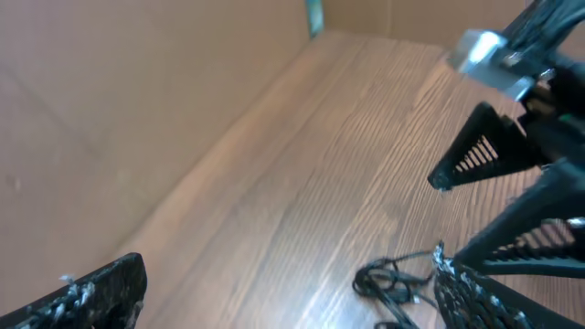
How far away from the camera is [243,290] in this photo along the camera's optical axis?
1.599 feet

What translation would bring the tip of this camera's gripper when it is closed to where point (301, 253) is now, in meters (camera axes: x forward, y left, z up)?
(0.414, -0.014, -0.118)

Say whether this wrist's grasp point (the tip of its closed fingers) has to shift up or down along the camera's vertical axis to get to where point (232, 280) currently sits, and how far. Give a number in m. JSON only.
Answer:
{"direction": "down", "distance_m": 0.161}

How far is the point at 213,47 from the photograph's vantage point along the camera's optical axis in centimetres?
62.2

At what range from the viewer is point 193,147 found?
0.664 meters

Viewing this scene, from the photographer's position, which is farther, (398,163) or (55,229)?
(398,163)

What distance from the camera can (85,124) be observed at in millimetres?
464

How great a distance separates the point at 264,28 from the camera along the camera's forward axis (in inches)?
28.86

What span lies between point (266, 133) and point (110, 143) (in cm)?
32.1

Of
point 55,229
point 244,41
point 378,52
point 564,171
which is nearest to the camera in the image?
point 564,171

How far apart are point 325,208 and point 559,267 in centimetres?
40.8

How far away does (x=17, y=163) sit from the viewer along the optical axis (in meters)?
0.408

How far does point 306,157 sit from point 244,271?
0.262 meters

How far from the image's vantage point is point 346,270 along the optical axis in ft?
1.571

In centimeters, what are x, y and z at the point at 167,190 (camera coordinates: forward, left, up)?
(64.0, 27.1, -5.5)

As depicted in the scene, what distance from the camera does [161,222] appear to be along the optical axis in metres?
0.598

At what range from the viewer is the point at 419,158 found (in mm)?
588

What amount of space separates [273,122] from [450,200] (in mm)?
415

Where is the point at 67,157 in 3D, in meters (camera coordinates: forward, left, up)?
(0.457, 0.352, 0.011)

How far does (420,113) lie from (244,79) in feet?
1.375

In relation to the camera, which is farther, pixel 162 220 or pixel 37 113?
pixel 162 220

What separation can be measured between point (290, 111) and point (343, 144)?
0.565 ft

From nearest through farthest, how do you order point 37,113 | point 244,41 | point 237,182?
point 37,113
point 237,182
point 244,41

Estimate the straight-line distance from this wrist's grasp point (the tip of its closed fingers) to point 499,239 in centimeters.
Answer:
13.0

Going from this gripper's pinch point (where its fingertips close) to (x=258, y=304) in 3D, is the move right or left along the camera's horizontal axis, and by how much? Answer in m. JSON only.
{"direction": "left", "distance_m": 0.055}

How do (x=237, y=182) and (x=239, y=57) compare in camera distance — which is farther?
(x=239, y=57)

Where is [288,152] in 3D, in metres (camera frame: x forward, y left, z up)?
(0.656, 0.011, 0.028)
